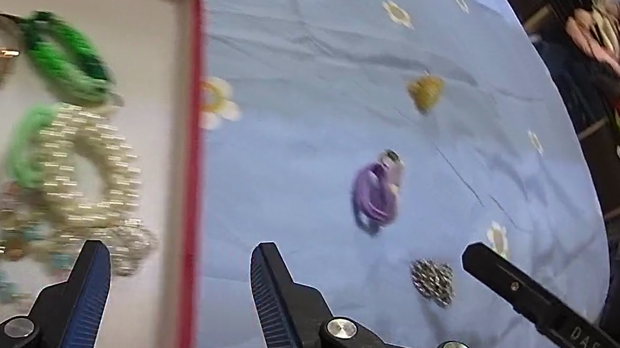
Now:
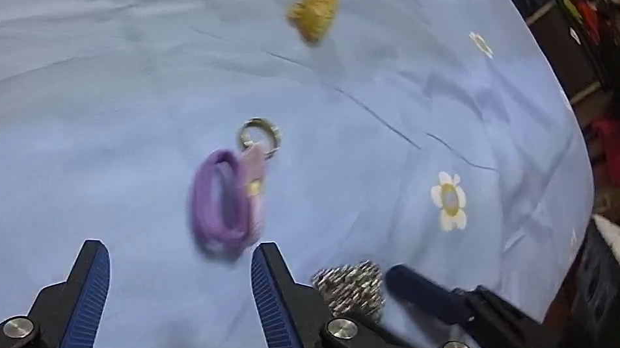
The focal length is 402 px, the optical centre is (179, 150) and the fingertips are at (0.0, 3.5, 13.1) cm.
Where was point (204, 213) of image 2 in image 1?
[362, 198]
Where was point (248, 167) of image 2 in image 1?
[390, 176]
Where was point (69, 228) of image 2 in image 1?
[286, 187]
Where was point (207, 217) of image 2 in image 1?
[364, 200]
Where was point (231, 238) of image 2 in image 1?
[379, 216]
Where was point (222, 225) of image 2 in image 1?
[374, 207]
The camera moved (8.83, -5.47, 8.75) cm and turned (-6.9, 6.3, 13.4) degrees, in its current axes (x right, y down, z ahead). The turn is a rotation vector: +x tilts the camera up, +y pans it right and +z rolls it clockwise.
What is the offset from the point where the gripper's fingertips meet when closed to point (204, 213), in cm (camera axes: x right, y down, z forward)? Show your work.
In image 1: (362, 198)
Lens distortion: too large to triangulate
Depth by eye ≈ 18.7 cm
Right of the camera = (x − centre x) × depth ÷ focal length = (204 − 179) × 18.7 ÷ 402 = 1.2 cm
Down from the camera = (y − centre y) × depth ÷ focal length = (213 − 150) × 18.7 ÷ 402 = 2.9 cm
From the fingertips = (right, down, depth) − fingertips = (1.2, 2.9, 18.7) − (0.0, 3.5, 13.1) = (1.2, -0.6, 5.6) cm
Between the fingers? no
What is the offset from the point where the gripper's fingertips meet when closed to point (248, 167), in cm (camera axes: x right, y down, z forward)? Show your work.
In image 1: (390, 176)
Lens distortion: too large to triangulate
Depth by eye ≈ 19.5 cm
Right of the camera = (x − centre x) × depth ÷ focal length = (248 − 179) × 19.5 ÷ 402 = 3.3 cm
Down from the camera = (y − centre y) × depth ÷ focal length = (167 − 150) × 19.5 ÷ 402 = 0.8 cm
From the fingertips = (right, down, depth) − fingertips = (3.3, 0.8, 19.5) − (0.0, 3.5, 13.1) = (3.3, -2.7, 6.4) cm
Between the fingers? no
